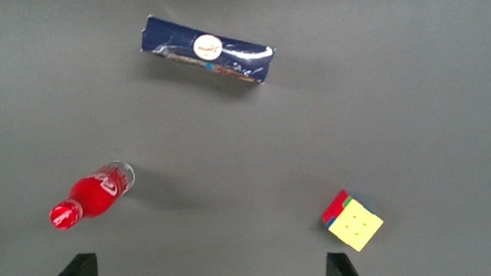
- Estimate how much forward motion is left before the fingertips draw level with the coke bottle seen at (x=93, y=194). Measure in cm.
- Close to 31.2 centimeters.
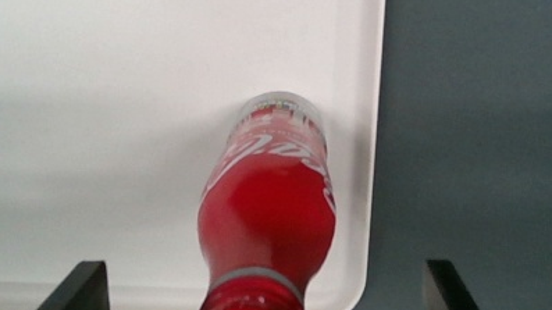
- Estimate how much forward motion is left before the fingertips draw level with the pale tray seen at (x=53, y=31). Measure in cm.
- Close to 14.7 centimeters.
